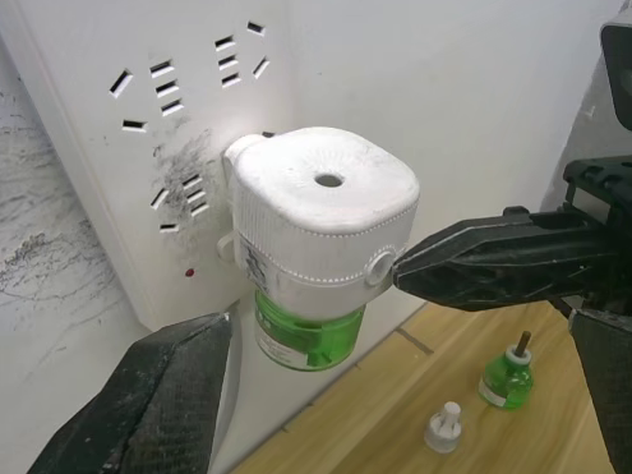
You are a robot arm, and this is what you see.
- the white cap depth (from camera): 38 centimeters
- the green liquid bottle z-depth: 17 centimeters
